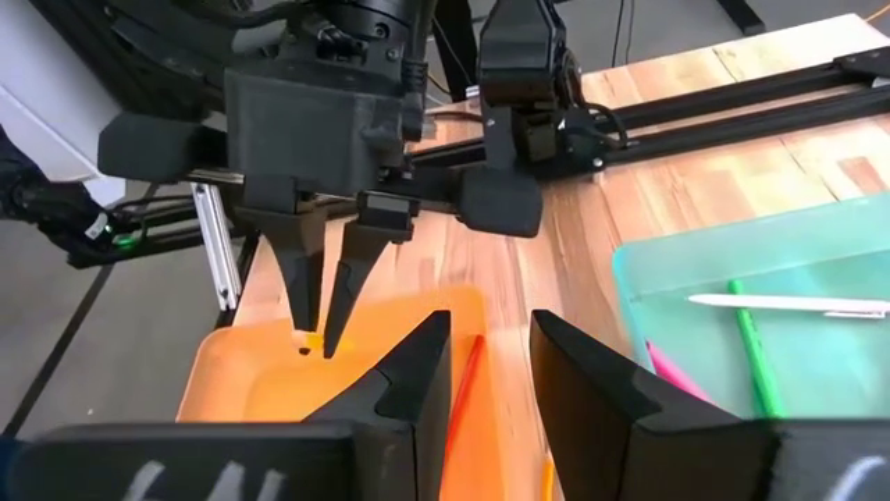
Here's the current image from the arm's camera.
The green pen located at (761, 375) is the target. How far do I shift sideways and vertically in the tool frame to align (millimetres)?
It's 213 millimetres right and 143 millimetres down.
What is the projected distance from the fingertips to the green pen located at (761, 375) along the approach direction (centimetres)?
17.8 centimetres.
